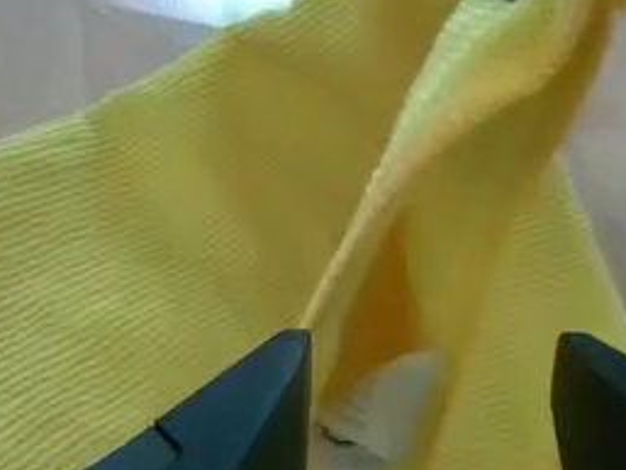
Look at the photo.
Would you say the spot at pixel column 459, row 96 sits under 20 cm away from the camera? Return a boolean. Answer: True
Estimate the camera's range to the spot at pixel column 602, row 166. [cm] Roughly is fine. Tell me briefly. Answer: 30 cm, roughly.
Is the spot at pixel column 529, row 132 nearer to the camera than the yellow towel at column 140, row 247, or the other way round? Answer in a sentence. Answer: The nearer one is the spot at pixel column 529, row 132.
